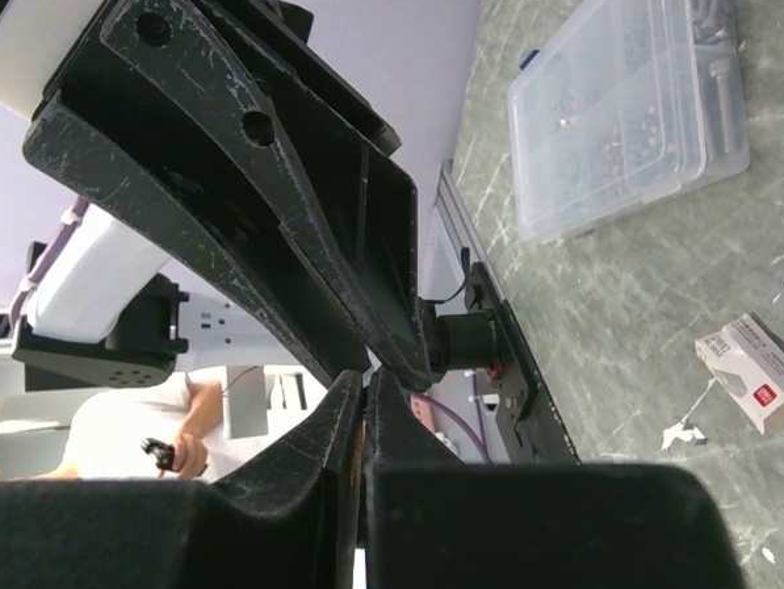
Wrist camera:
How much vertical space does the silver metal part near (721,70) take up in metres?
0.02
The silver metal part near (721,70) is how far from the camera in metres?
0.29
